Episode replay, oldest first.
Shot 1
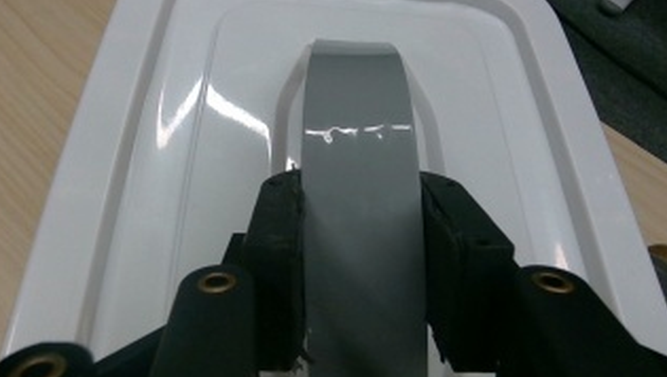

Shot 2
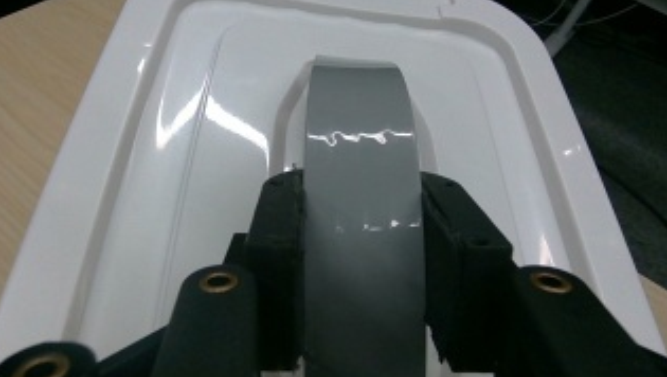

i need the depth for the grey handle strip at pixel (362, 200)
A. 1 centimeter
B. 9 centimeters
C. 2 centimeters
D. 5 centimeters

B.

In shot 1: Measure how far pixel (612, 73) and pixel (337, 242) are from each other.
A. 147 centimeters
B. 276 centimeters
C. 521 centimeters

A.

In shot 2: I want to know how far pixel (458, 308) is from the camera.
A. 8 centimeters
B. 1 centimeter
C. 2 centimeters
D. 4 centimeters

A.

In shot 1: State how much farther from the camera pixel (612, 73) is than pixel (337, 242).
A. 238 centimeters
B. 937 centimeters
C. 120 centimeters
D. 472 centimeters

C.

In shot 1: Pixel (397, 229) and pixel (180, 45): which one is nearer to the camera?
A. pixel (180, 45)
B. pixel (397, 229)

B.

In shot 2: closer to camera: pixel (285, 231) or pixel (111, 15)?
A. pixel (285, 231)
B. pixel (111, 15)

A.

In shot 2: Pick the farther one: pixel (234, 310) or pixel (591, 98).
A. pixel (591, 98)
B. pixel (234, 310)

A.

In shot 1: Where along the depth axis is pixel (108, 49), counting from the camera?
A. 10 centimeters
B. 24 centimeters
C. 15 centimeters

C.

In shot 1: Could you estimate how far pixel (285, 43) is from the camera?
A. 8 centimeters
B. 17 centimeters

B.

